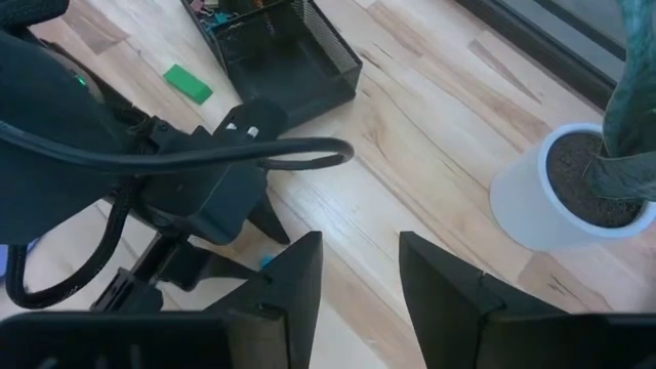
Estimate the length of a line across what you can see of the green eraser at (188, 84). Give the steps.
Real size ≈ 5.2 cm
Endpoints: (168, 69), (208, 99)
Apparent size = √((208 - 168)² + (99 - 69)²) = 50 px
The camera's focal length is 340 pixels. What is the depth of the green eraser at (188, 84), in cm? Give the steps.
Distance = focal length · real size / apparent size = 340 · 5.2 / 50 = 35.4 cm
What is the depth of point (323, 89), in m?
0.304
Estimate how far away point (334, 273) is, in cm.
28.6
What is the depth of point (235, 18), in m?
0.311
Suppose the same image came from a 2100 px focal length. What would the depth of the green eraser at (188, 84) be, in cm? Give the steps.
Distance = focal length · real size / apparent size = 2100 · 5.2 / 50 = 218.4 cm
